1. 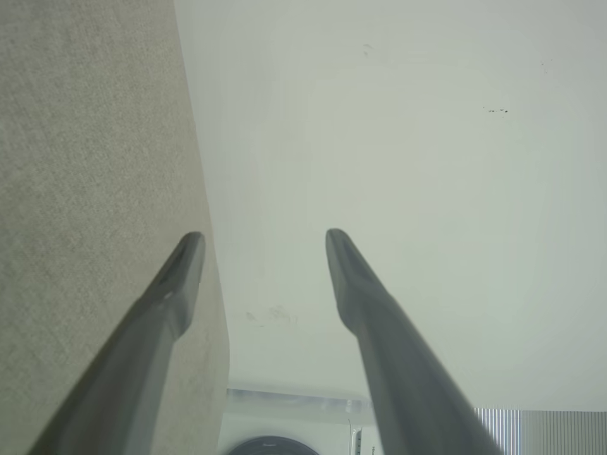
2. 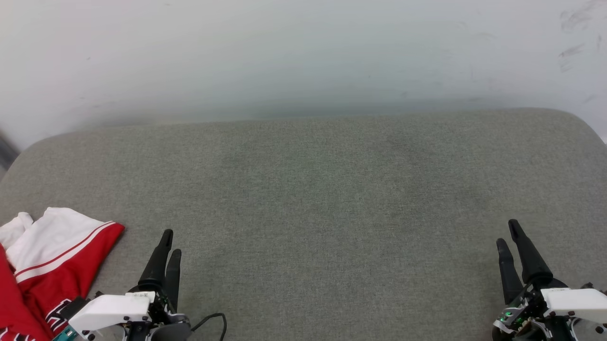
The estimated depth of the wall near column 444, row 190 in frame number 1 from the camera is 28in.
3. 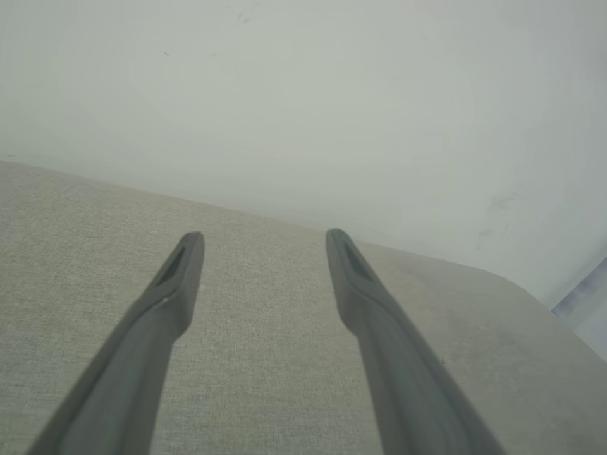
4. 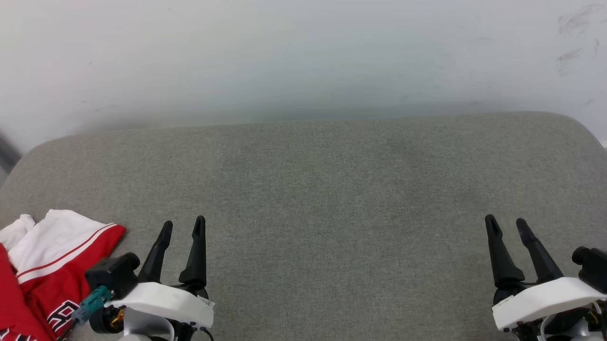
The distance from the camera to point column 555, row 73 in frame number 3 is 26in.
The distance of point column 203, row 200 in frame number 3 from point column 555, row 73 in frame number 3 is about 31in.
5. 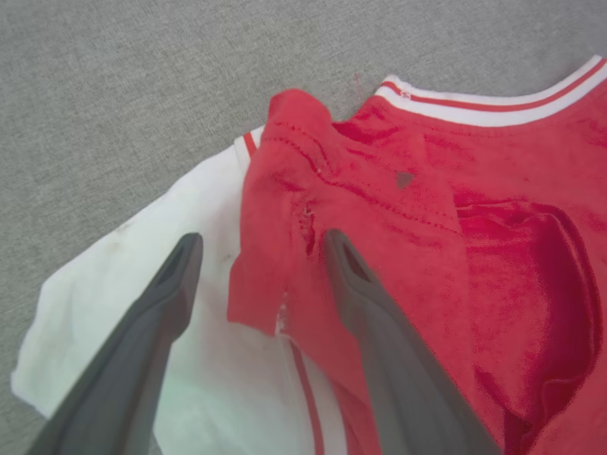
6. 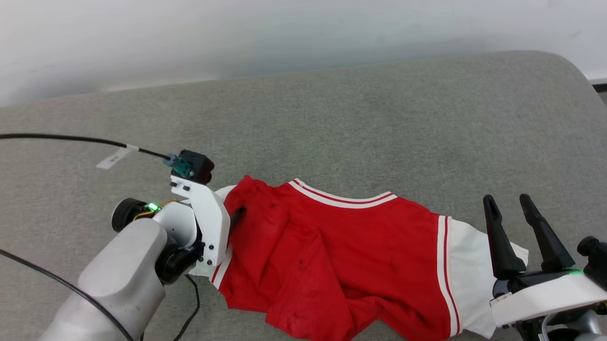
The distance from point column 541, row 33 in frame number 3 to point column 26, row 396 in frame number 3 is 36in.
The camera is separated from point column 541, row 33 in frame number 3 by 24in.
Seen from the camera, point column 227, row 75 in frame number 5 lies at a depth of 6in.
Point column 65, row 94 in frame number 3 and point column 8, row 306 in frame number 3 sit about 18in from each other.
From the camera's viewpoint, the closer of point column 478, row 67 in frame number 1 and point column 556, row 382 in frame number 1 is point column 478, row 67 in frame number 1.
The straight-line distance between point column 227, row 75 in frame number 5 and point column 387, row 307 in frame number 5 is 5in.
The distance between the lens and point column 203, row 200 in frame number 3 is 26in.
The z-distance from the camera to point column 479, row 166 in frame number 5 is 6in.
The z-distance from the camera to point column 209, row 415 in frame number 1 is 18in.
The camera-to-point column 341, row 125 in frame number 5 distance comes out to 6in.
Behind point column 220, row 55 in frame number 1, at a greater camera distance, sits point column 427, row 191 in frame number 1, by 7in.
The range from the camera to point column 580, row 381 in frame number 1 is 43in.
